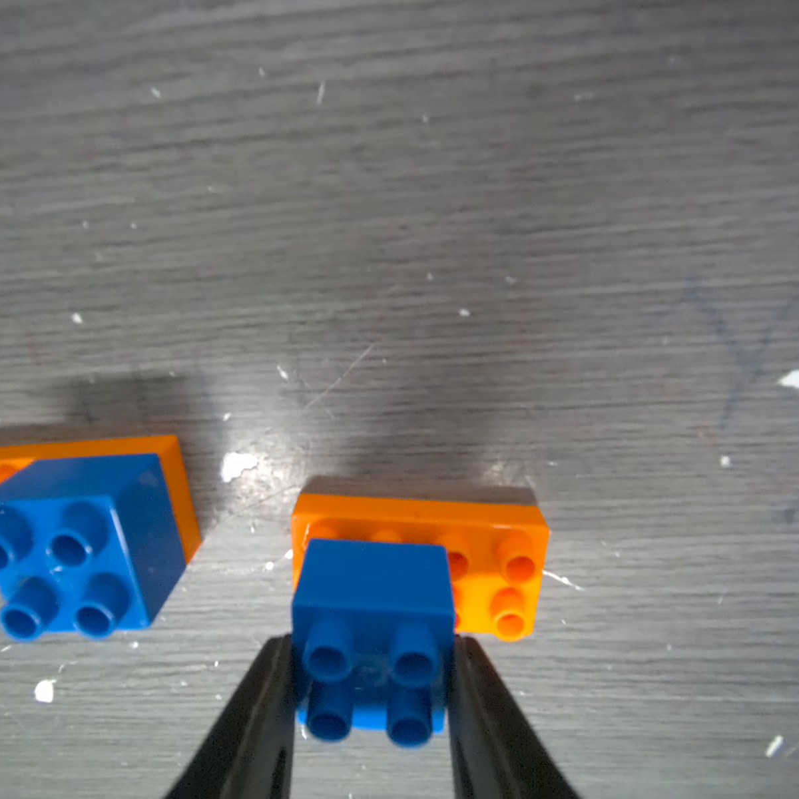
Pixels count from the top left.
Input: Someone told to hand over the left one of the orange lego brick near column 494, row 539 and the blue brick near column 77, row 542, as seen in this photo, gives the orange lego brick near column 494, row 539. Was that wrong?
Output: Yes.
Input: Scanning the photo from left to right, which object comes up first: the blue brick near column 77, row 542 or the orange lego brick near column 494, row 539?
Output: The blue brick.
